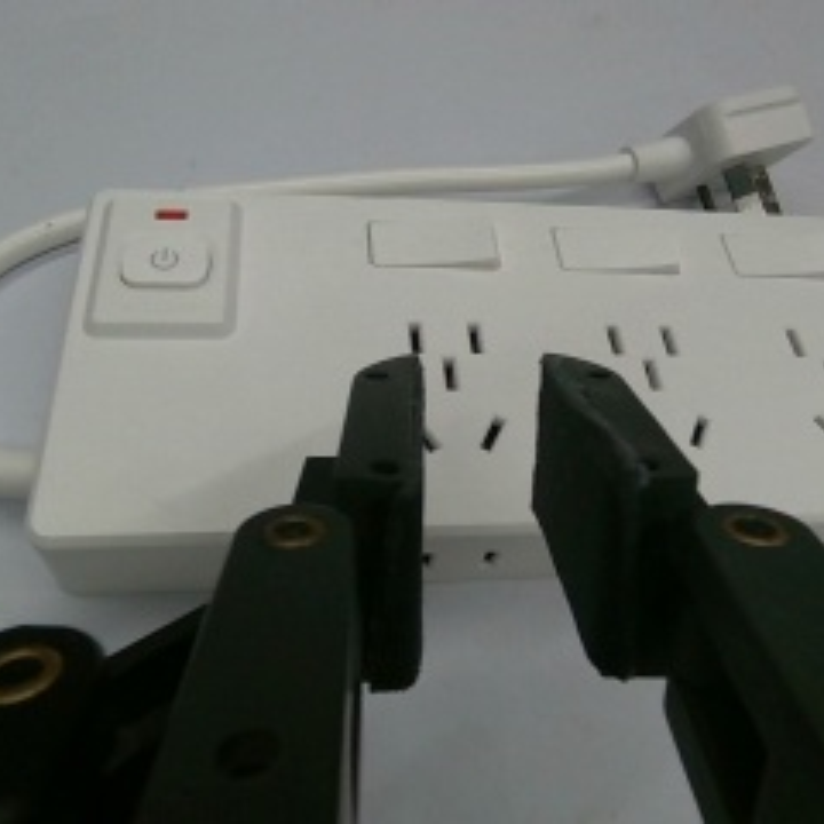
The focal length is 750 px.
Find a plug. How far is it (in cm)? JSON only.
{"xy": [746, 128], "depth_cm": 19.8}
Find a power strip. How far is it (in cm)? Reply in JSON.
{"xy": [791, 331], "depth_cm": 17.2}
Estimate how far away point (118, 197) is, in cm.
16.4
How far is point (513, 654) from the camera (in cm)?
15.0
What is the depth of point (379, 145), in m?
0.22
